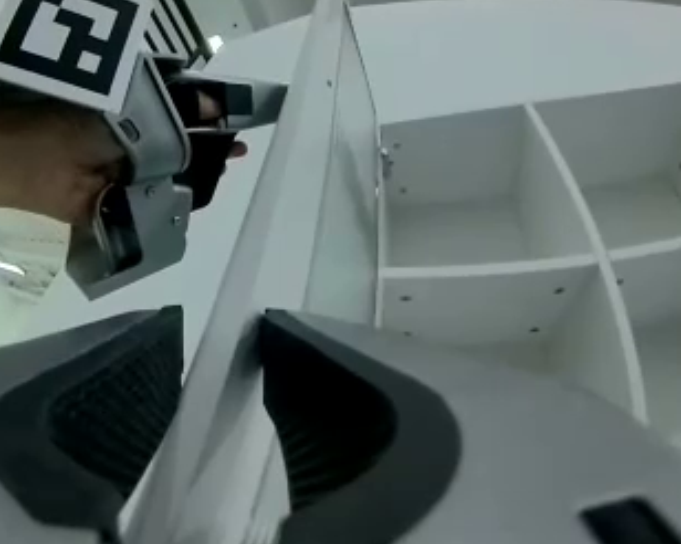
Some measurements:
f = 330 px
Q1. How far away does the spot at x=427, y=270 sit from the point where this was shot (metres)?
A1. 0.44 m.

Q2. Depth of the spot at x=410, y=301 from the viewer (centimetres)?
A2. 50 cm.

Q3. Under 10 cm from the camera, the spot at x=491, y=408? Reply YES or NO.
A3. YES.

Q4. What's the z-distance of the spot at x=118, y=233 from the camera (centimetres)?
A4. 15 cm.

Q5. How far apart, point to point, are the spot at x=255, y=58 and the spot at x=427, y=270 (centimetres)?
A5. 191 cm.

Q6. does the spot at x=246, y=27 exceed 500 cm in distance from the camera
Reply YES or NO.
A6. NO.

